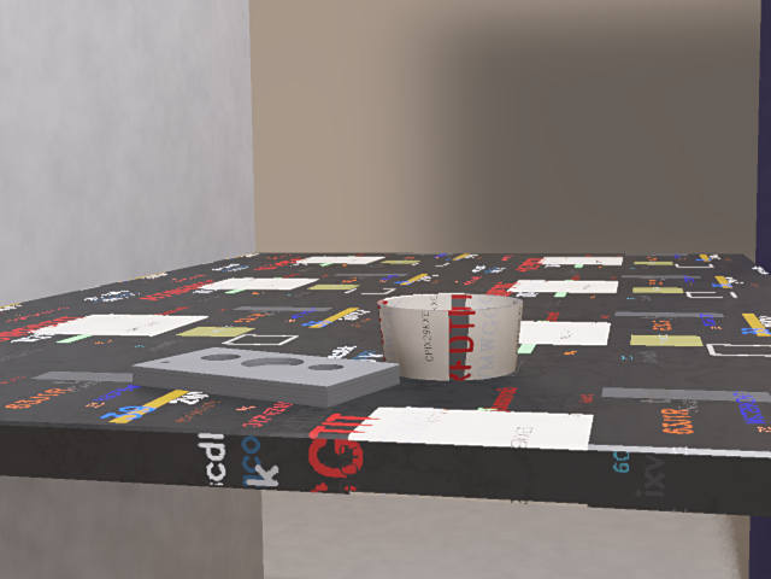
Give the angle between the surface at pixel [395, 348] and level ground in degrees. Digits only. 83
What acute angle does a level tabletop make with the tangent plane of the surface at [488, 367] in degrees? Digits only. 83
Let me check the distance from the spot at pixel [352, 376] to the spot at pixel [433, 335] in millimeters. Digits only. 69
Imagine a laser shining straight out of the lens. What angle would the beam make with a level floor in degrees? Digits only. 6
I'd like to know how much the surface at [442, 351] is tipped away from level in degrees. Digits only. 83
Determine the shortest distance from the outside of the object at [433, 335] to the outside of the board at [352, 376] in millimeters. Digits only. 16
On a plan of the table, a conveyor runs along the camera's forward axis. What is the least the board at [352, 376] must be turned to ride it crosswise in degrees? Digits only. 31
